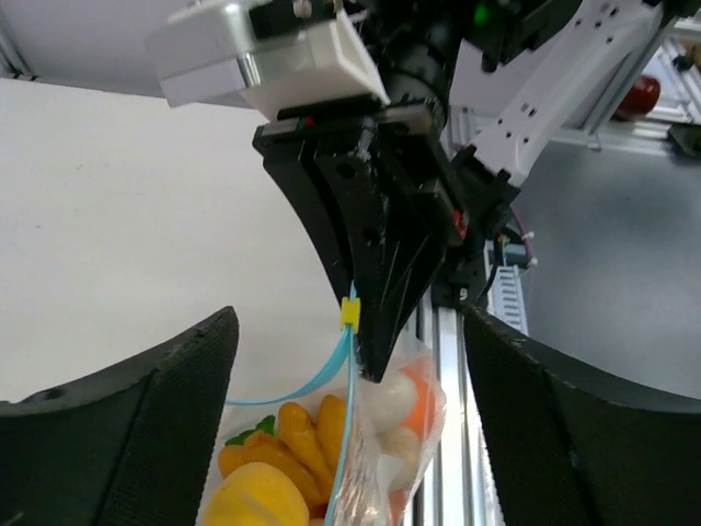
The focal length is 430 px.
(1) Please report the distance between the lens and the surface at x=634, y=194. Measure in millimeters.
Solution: about 676 mm
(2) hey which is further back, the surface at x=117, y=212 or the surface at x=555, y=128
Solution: the surface at x=117, y=212
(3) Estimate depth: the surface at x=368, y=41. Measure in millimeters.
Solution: about 205 mm
